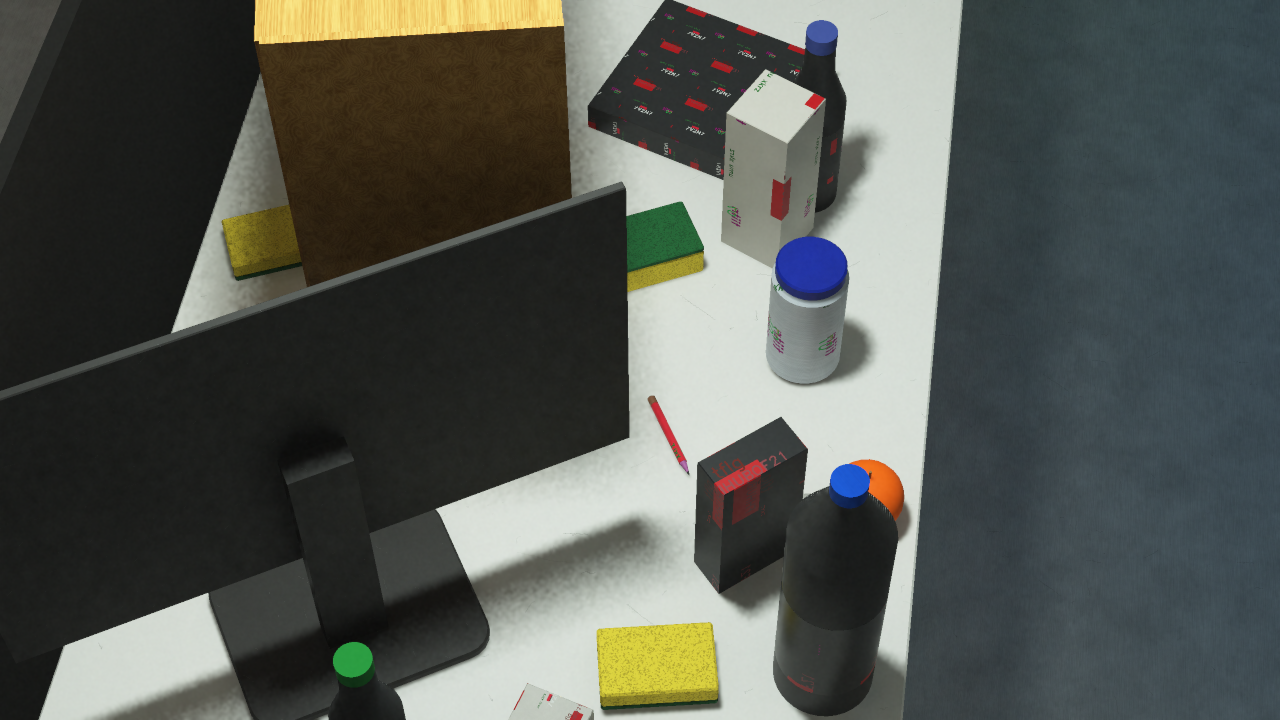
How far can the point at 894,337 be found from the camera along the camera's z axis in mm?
2077

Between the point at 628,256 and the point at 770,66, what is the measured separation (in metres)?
0.297

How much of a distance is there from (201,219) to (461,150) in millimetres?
1055

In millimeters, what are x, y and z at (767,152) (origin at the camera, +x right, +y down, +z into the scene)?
(119, -194, 1996)

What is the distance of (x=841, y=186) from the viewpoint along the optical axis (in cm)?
218.9

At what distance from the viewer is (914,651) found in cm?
270.6

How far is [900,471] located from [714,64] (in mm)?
515

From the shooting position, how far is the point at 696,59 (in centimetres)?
224.7

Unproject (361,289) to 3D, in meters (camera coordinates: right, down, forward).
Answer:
(-0.202, -0.051, 1.547)

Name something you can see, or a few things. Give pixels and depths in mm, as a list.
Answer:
- bottle [833,595]: 1670 mm
- pen [668,433]: 2003 mm

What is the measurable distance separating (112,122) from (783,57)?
71.6cm

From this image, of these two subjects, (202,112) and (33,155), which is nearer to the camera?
(33,155)

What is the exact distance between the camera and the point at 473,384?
169.8cm

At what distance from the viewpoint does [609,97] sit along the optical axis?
7.270 feet

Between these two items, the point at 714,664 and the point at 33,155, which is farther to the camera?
the point at 33,155

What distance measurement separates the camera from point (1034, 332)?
2.997m

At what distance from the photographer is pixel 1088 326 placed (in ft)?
9.853

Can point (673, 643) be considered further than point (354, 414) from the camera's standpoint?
Yes
